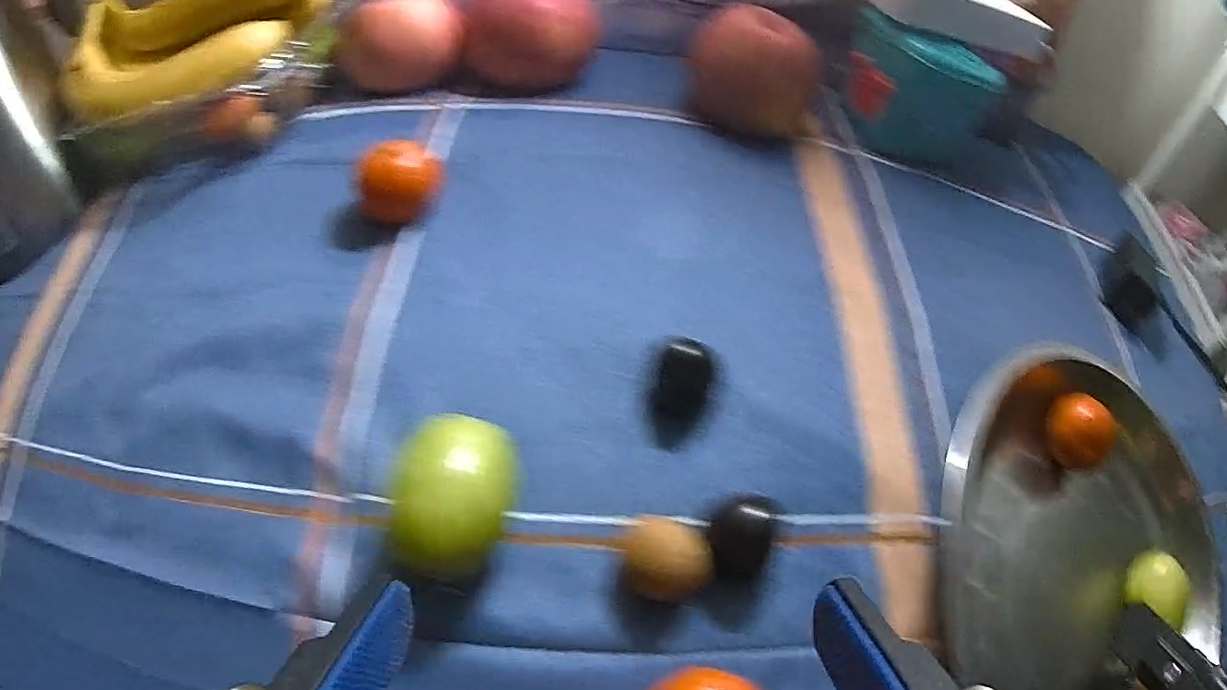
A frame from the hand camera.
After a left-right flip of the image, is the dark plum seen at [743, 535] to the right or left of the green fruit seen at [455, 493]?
left
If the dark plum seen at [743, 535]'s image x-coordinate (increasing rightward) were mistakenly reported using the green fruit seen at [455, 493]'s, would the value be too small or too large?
too small
